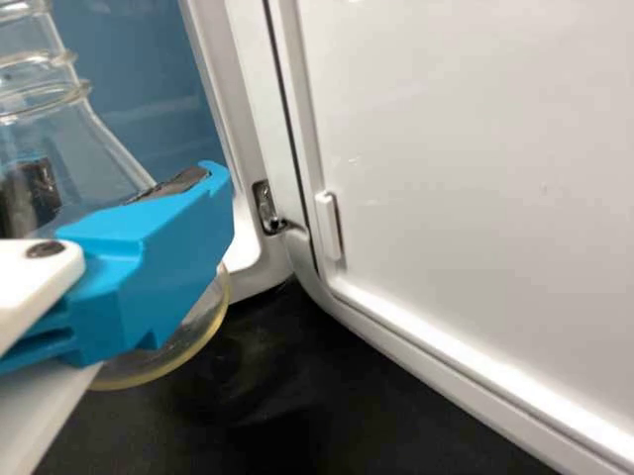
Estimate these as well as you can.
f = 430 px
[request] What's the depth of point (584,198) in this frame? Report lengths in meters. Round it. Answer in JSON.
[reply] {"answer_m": 0.11}
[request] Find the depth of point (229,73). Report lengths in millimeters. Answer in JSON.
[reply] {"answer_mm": 202}
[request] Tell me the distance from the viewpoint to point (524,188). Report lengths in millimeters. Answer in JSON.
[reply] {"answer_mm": 124}
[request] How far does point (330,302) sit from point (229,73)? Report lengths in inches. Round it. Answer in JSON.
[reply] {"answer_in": 5}
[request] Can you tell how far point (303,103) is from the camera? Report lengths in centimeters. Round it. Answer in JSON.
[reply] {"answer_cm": 18}
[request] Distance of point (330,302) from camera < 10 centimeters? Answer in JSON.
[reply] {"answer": false}
